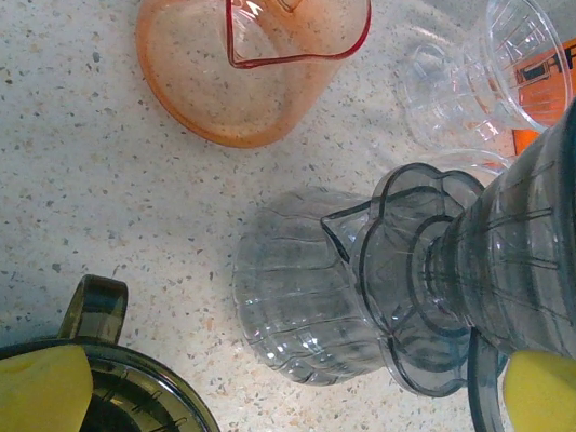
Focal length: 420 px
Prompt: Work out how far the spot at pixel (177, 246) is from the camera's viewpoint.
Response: 21.6 cm

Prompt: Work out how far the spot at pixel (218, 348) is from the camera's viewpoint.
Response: 21.9 cm

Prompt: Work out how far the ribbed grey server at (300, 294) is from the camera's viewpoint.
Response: 18.4 cm

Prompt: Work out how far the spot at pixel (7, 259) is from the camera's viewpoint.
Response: 17.6 cm

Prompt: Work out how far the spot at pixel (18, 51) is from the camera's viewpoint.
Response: 19.1 cm

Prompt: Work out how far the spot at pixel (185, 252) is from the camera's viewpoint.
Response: 21.8 cm

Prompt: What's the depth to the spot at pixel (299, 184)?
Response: 26.4 cm

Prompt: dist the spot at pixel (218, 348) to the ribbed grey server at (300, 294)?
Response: 6.4 cm

